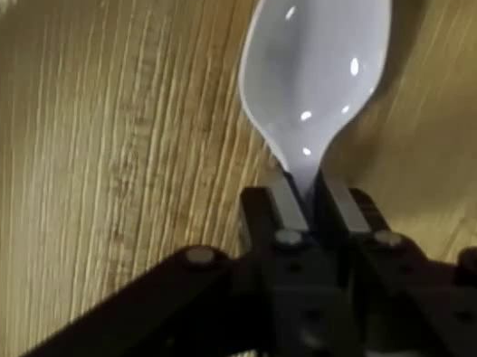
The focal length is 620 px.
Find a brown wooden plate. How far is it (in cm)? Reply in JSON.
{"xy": [45, 156], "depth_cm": 17.2}
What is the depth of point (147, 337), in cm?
9.8
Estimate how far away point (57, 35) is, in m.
0.158
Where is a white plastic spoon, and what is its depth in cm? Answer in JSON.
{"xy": [320, 38], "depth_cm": 15.4}
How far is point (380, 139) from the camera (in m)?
0.167
